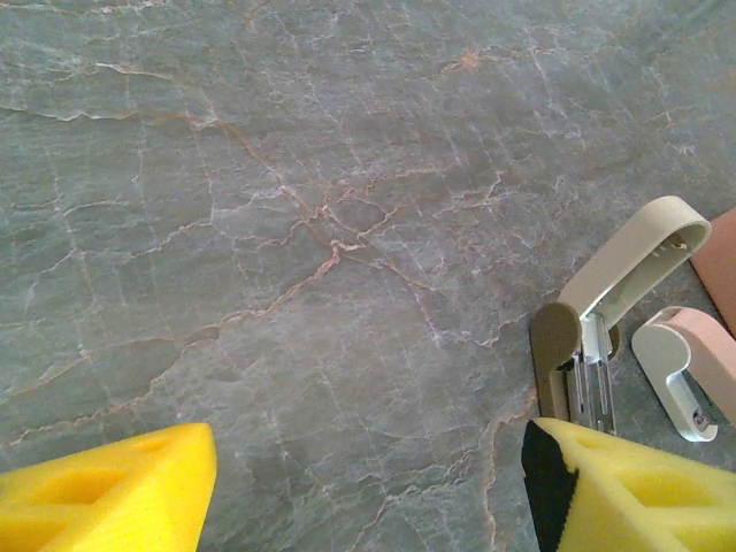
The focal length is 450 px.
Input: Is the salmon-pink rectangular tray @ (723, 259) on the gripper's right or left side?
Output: right
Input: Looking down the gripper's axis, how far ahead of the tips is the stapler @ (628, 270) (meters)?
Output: roughly 0.084 meters
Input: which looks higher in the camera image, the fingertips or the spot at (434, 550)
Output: the fingertips
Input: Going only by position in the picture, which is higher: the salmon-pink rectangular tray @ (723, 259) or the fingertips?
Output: the salmon-pink rectangular tray @ (723, 259)
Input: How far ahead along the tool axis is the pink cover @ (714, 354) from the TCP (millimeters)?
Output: roughly 101 millimeters
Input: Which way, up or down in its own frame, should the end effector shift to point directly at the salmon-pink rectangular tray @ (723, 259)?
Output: down
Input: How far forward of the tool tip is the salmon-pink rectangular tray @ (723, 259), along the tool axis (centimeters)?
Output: roughly 17.9 centimeters
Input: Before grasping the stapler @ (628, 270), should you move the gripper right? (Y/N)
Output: Y
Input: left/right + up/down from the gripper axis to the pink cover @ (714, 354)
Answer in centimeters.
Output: 15.7 centimeters right, then 4.8 centimeters down
